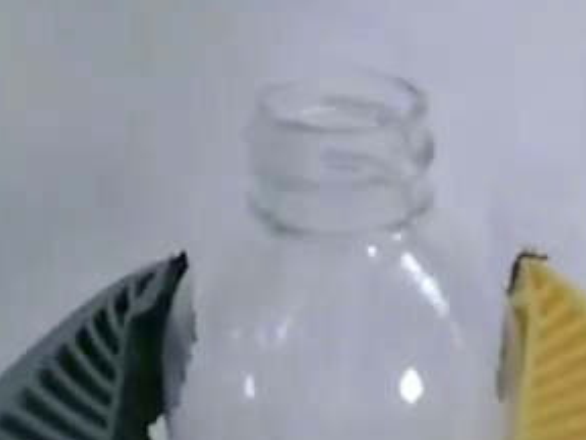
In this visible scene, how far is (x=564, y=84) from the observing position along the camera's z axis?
9.88 inches

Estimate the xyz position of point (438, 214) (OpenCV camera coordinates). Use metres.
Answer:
(0.039, -0.001, 0.248)

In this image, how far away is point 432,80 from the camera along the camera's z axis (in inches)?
9.96

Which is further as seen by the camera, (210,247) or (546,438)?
(210,247)

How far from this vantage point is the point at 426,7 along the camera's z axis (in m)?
0.256

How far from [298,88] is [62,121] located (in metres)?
0.067

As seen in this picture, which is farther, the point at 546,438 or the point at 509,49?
the point at 509,49

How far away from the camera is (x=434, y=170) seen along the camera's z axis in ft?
0.819

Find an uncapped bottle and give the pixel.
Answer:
[328, 428]

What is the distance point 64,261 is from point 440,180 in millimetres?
104

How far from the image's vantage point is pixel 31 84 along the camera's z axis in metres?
0.257

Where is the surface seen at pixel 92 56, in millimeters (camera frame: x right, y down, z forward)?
(-57, -47, 258)

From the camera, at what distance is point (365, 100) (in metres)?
0.252

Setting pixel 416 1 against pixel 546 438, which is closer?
pixel 546 438

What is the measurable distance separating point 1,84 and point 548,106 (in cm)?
15.3

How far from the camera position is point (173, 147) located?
0.253 meters

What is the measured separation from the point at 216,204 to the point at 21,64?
70 mm

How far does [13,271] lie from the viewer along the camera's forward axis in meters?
0.251
